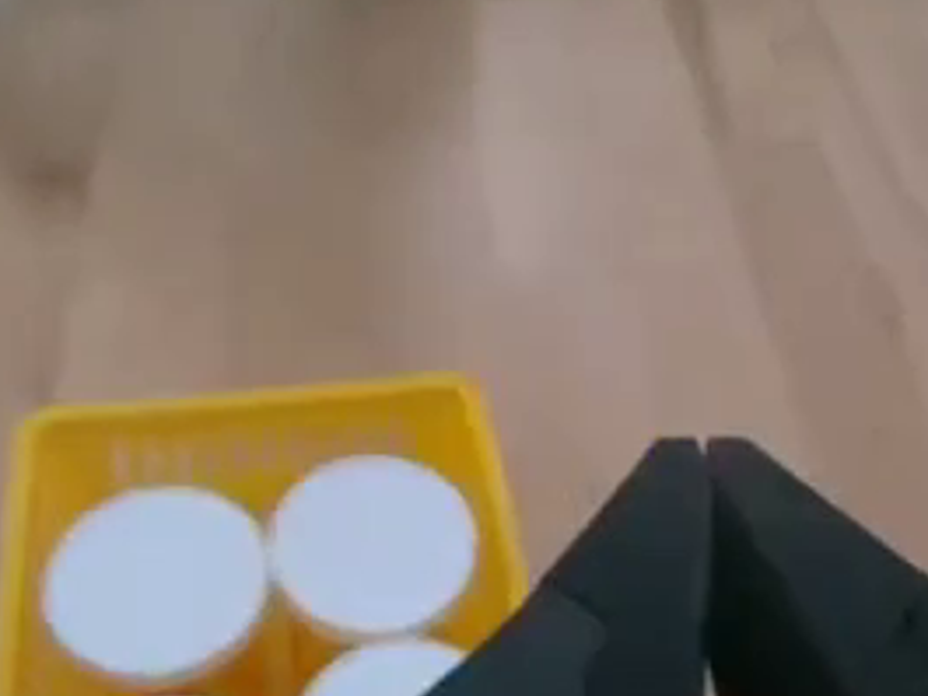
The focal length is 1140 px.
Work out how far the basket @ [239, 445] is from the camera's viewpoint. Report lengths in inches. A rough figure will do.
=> Approximately 11 inches.
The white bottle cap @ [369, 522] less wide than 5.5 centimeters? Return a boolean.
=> True
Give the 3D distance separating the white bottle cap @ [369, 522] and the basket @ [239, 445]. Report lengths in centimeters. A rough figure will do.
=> Approximately 6 centimeters.
